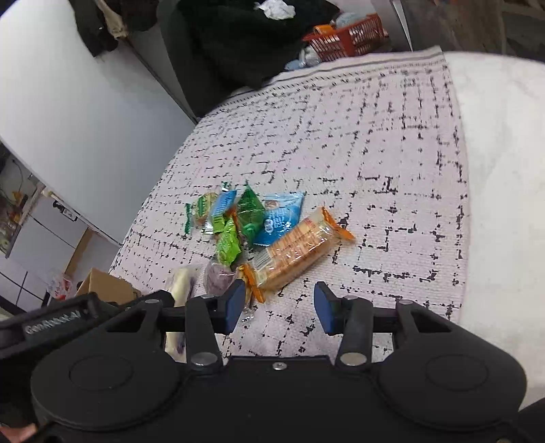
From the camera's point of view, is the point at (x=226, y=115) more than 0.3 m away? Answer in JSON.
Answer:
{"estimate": true}
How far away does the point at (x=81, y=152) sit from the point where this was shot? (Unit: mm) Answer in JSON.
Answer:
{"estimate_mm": 1013}
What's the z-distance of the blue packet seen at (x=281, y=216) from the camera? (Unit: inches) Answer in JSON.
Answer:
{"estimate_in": 10.4}
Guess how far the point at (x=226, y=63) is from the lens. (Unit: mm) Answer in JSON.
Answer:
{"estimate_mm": 486}
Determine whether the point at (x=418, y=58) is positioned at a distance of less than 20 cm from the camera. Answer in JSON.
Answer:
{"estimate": false}
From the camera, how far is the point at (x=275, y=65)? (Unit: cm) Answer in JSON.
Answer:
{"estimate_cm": 51.9}
